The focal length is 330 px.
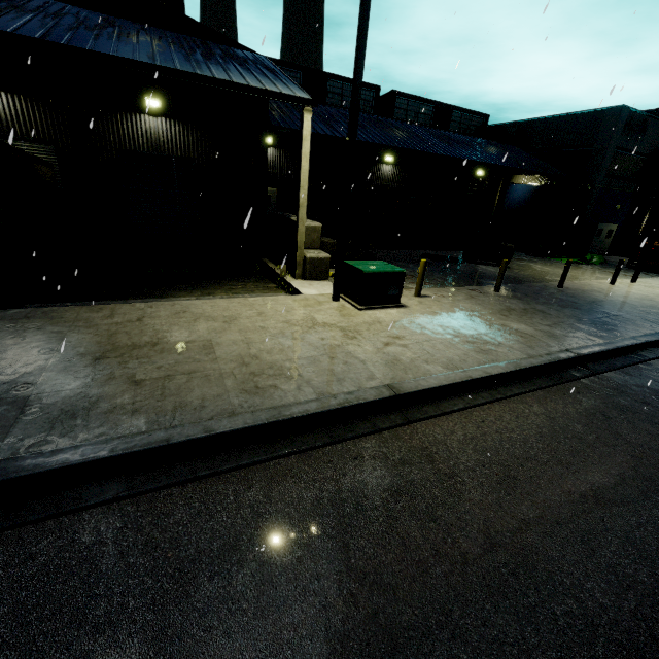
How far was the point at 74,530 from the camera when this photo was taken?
315cm

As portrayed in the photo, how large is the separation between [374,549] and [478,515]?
51.8 inches

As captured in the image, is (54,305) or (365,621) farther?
(54,305)

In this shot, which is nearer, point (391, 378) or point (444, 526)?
point (444, 526)

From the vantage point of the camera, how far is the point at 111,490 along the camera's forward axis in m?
3.50

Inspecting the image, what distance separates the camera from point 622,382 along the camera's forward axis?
7.01 meters

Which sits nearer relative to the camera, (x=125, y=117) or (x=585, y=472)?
(x=585, y=472)

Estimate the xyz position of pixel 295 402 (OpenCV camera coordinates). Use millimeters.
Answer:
(-509, 1071, 4863)

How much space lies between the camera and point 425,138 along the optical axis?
71.6 ft

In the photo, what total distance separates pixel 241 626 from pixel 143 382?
3581 millimetres

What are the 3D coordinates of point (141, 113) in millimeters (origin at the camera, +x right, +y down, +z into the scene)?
(-7534, -8649, 13211)

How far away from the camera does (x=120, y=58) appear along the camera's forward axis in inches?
314

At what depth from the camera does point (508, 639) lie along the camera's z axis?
2660 mm

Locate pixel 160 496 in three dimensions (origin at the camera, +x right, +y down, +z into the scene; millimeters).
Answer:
(-1831, 1809, 3562)

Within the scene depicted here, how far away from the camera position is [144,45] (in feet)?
31.5

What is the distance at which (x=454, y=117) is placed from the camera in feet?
95.7

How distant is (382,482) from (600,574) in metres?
2.22

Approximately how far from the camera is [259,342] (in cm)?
664

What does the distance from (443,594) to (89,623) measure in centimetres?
288

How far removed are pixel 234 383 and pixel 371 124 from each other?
2124 cm

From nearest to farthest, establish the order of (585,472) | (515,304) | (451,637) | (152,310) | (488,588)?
(451,637) < (488,588) < (585,472) < (152,310) < (515,304)

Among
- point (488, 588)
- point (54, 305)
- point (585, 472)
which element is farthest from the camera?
point (54, 305)

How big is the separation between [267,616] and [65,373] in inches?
181
